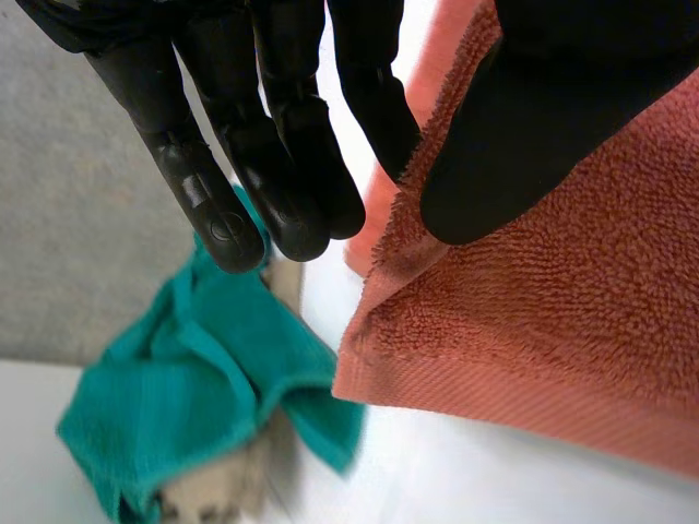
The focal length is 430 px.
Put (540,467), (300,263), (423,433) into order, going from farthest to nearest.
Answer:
(300,263) > (423,433) > (540,467)

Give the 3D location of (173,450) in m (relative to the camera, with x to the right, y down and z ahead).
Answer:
(-0.124, 0.129, 0.298)

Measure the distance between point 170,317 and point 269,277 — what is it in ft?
0.317

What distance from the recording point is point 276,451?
33.6 cm

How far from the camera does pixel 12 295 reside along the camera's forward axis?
22.72 inches

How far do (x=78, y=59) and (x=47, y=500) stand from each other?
0.544 m

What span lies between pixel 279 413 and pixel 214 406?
0.179ft

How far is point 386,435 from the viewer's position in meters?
0.258

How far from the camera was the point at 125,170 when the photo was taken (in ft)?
2.022

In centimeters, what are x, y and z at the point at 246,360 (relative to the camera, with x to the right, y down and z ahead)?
(-7.5, 6.8, 30.6)

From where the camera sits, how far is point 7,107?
536mm

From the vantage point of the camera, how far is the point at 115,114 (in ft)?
1.954

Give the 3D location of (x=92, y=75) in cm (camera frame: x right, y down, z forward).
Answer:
(-34.9, -25.7, 57.4)

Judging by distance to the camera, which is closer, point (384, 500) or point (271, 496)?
point (384, 500)

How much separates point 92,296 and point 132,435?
38.7 cm

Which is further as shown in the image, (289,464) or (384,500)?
(289,464)

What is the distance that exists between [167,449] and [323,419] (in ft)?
0.387

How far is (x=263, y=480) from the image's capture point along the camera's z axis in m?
0.331

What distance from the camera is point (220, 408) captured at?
0.969 ft

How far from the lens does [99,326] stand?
0.639 metres

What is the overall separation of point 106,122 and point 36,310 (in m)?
0.280

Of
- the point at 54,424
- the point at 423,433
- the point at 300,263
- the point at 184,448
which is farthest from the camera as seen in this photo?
the point at 54,424
